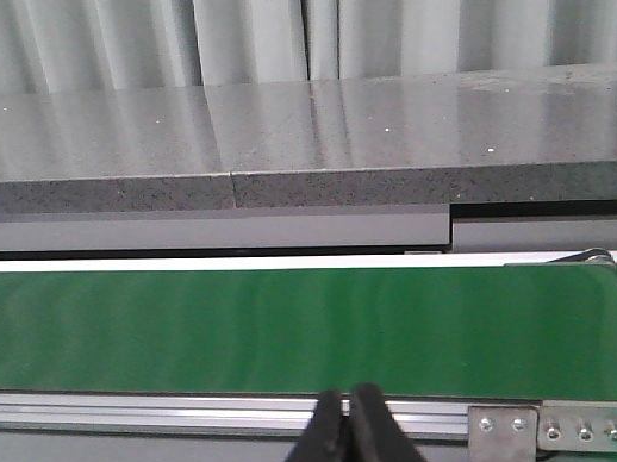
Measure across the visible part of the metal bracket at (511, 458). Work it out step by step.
Real size ≈ 3.1 cm
Edges: (469, 458), (535, 458)
Size in pixels = 535 − 469 = 66 px
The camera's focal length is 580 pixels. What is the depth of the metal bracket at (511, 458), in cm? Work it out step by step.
Depth = focal length × real size ÷ size in pixels = 580 × 3.1 ÷ 66 = 27.2 cm
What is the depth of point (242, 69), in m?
1.00
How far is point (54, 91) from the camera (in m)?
1.04
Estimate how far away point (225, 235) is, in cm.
58.8
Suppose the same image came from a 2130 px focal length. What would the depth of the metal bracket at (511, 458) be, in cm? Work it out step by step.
Depth = focal length × real size ÷ size in pixels = 2130 × 3.1 ÷ 66 = 100.0 cm
